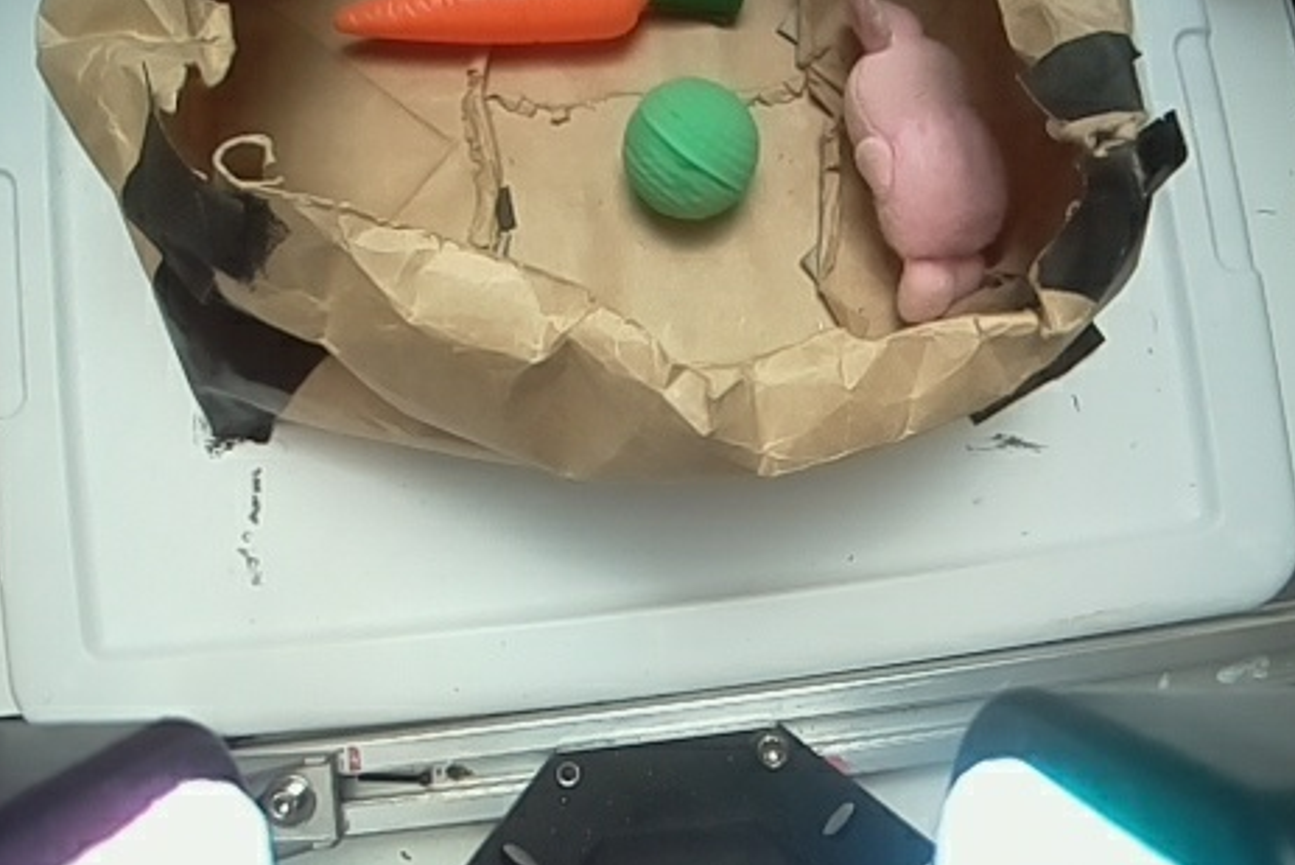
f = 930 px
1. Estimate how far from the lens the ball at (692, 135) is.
Maybe 27.6 centimetres.
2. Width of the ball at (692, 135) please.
It measures about 4.0 centimetres.
